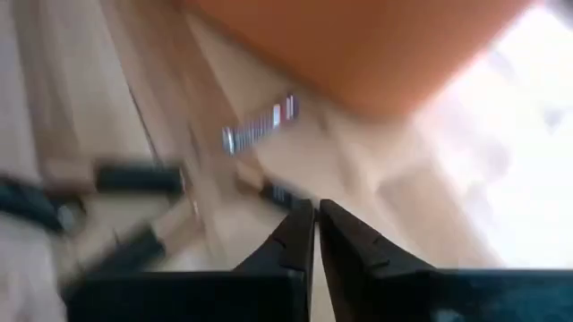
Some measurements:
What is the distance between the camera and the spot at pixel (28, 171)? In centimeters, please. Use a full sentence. The spot at pixel (28, 171) lies at roughly 11.9 cm from the camera.
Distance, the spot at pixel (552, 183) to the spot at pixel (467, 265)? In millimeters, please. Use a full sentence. The distance from the spot at pixel (552, 183) to the spot at pixel (467, 265) is 74 mm.
